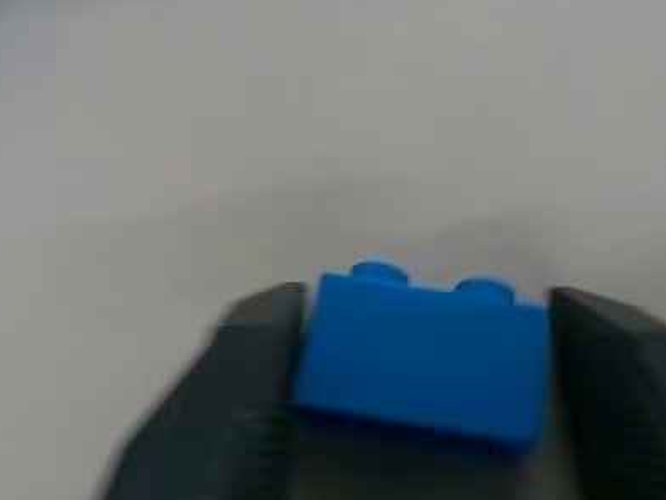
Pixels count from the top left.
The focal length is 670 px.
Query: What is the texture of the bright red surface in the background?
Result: The background surface is not bright red; it is a plain, pale grey.
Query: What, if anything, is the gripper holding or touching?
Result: A blue toy brick
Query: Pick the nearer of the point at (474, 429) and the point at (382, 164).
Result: The point at (474, 429).
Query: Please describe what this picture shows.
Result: The picture shows a blue toy brick with two visible studs between the dark fingers of a gripper, against a plain pale grey surface.
